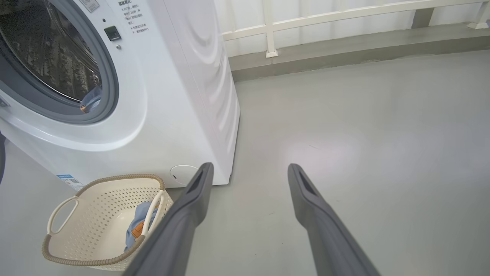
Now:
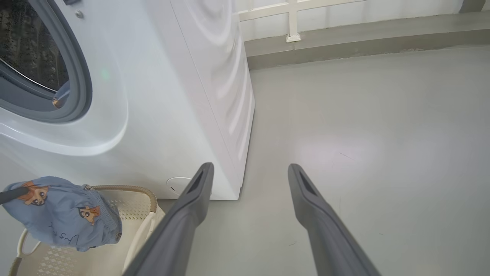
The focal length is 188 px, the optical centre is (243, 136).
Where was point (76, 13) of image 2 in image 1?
[116, 46]
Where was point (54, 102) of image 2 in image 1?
[82, 108]
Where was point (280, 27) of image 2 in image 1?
[261, 44]
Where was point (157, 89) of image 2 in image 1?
[169, 95]
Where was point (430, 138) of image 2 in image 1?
[377, 129]
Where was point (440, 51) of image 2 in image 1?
[393, 61]
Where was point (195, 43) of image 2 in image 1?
[193, 65]
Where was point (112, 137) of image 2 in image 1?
[129, 134]
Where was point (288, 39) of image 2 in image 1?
[267, 55]
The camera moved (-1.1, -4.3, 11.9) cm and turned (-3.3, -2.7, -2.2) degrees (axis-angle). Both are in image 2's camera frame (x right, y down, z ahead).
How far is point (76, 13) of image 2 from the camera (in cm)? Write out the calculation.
Same point in image 1: (116, 46)
Lens distortion: too large to triangulate
Depth ≈ 19.8 cm
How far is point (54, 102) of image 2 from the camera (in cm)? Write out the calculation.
Same point in image 1: (82, 108)
Lens distortion: too large to triangulate
Depth ≈ 34.1 cm
